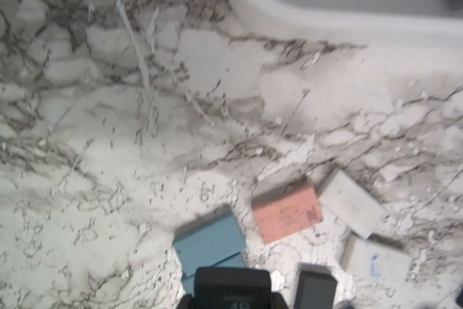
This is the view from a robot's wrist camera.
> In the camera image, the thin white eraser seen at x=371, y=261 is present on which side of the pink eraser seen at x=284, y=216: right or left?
Right
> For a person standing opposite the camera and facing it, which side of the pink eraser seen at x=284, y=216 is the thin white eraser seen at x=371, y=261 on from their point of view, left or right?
Left
